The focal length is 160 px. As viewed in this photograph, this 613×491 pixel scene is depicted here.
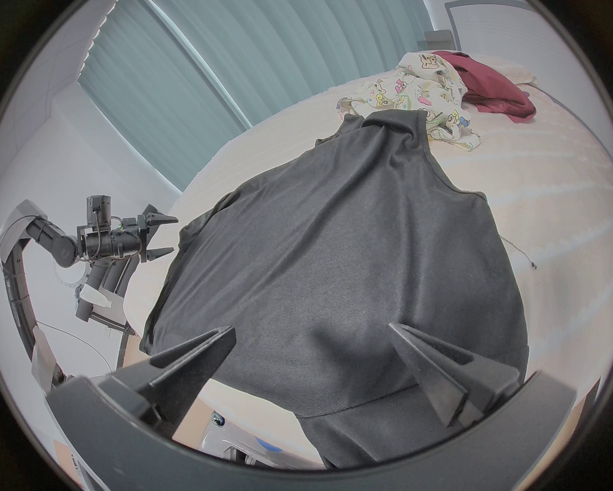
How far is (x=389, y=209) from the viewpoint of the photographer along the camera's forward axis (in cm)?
16.9

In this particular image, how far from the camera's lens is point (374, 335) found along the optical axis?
0.114 m

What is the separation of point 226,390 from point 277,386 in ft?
0.258

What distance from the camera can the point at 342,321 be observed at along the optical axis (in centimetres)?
13.2

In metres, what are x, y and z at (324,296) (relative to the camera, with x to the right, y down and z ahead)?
(0.017, 0.048, 0.153)

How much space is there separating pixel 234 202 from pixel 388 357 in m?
0.380

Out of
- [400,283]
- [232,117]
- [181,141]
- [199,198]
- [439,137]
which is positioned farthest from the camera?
[181,141]

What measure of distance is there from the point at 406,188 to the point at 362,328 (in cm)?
16.2

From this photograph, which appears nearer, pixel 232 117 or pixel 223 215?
pixel 223 215

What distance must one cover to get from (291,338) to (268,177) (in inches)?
11.86

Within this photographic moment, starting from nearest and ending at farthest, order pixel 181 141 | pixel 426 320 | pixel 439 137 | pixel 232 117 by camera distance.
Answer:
pixel 426 320, pixel 439 137, pixel 232 117, pixel 181 141

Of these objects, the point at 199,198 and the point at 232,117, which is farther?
the point at 232,117

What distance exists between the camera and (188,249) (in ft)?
1.166

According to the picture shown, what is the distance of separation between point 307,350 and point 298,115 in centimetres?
85.0

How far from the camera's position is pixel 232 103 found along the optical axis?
3.696 ft

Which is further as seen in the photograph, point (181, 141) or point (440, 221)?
point (181, 141)

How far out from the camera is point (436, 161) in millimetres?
168

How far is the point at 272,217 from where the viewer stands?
25.6cm

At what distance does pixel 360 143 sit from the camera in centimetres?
22.6

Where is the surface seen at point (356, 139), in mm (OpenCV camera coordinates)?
(81, -171, 233)

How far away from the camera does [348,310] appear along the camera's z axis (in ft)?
0.446

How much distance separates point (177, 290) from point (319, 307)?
1.039 feet

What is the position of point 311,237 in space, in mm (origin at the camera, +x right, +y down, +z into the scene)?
(6, -9, 198)
